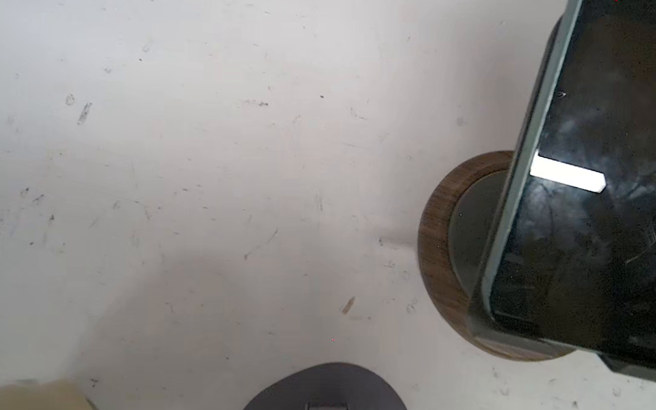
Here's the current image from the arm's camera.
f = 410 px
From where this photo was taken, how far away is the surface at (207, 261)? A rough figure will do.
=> 0.19 meters
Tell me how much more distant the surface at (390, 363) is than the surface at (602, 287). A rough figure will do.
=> 0.06 meters
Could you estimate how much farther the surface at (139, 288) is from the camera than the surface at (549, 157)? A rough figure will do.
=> 0.07 meters
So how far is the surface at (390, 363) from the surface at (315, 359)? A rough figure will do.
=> 0.03 meters
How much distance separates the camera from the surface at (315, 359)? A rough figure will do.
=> 0.17 meters
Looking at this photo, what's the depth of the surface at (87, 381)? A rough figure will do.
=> 0.17 meters
